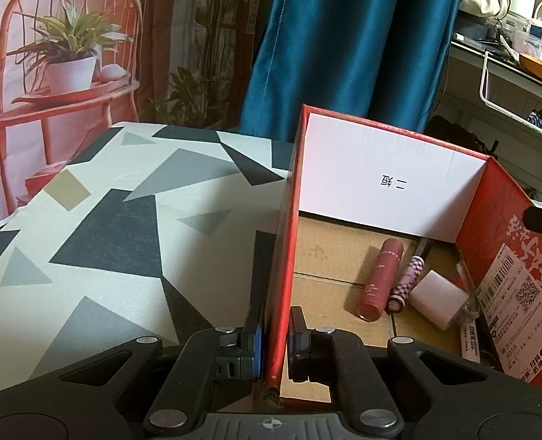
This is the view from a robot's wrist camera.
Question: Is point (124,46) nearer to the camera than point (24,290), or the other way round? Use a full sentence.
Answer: Checking point (24,290) against point (124,46), the one with less depth is point (24,290).

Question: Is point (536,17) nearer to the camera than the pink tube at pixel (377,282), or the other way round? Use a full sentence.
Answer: Checking the pink tube at pixel (377,282) against point (536,17), the one with less depth is the pink tube at pixel (377,282).

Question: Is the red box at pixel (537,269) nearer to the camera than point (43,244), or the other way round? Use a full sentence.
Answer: Checking point (43,244) against the red box at pixel (537,269), the one with less depth is the red box at pixel (537,269).

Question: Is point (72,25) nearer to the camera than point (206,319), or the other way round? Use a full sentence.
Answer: Checking point (206,319) against point (72,25), the one with less depth is point (206,319).

